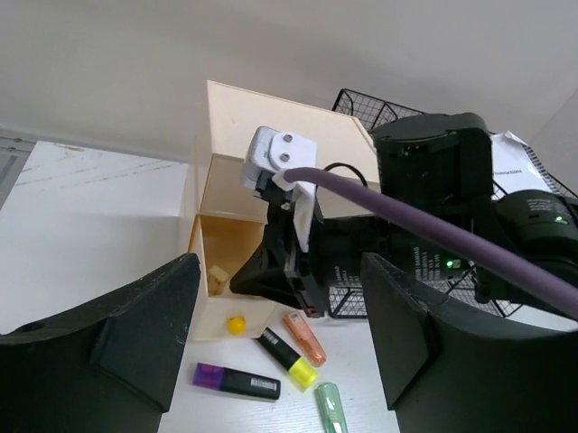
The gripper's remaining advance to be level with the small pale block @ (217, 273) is 5 in.
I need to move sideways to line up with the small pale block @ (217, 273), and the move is 3 in left.
